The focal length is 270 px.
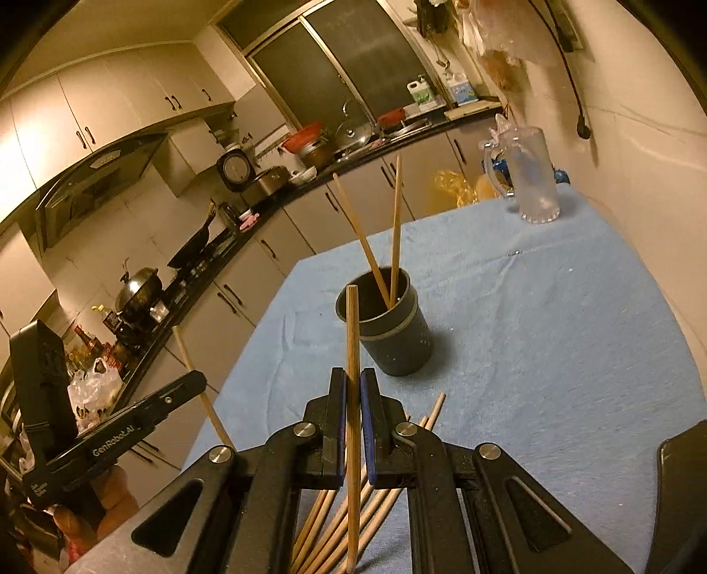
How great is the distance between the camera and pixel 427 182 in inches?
51.42

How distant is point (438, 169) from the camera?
4.061ft

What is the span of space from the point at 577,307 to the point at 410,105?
1.898 meters

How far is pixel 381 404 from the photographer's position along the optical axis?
94 mm

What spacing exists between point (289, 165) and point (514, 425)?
2.209 meters

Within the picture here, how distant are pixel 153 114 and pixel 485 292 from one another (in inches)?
72.28

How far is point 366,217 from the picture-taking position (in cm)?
156.4

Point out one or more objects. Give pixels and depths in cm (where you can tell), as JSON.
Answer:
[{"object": "clear glass mug", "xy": [530, 176]}, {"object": "dark round utensil holder", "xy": [389, 326], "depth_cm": 25.2}]

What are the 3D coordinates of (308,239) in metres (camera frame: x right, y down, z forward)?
(-0.268, -0.439, 1.776)

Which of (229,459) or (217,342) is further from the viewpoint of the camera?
(217,342)

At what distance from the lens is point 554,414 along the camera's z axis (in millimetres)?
174

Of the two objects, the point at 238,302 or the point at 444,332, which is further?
the point at 238,302

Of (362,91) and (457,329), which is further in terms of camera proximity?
(362,91)

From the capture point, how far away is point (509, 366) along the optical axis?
0.237m

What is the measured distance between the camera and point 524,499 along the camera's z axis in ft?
0.149

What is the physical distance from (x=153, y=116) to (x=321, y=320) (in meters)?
1.645

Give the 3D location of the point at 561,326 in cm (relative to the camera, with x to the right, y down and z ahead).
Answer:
(23.0, 2.3, 22.6)

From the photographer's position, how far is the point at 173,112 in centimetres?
109.4
